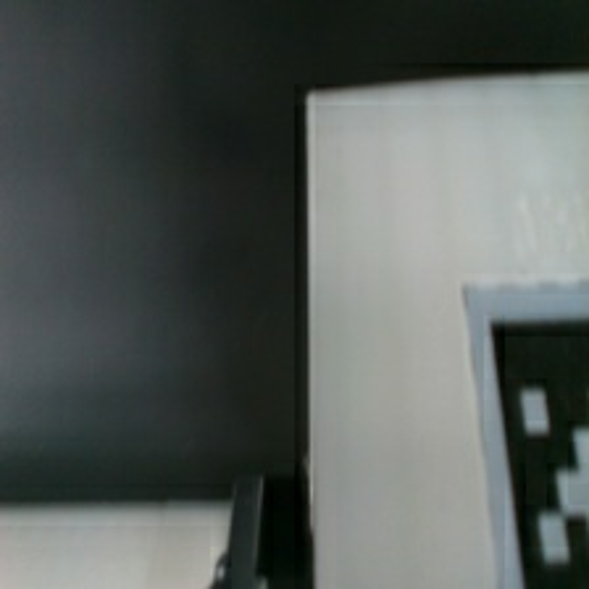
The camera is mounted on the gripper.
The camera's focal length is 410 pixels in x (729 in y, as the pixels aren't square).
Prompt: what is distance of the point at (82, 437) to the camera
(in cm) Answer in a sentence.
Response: The camera is separated from the point at (82, 437) by 16.1 centimeters.

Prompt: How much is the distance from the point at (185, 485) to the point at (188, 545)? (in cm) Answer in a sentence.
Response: The point at (185, 485) and the point at (188, 545) sit about 1.8 centimeters from each other.

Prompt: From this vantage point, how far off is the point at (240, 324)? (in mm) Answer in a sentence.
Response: The camera sees the point at (240, 324) at a depth of 136 millimeters.

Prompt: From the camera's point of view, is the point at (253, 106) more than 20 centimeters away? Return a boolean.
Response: False

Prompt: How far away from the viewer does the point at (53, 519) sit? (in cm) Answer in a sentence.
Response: The distance between the lens and the point at (53, 519) is 18.5 centimeters.

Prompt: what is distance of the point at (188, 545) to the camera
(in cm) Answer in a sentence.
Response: The camera is separated from the point at (188, 545) by 18.3 centimeters.

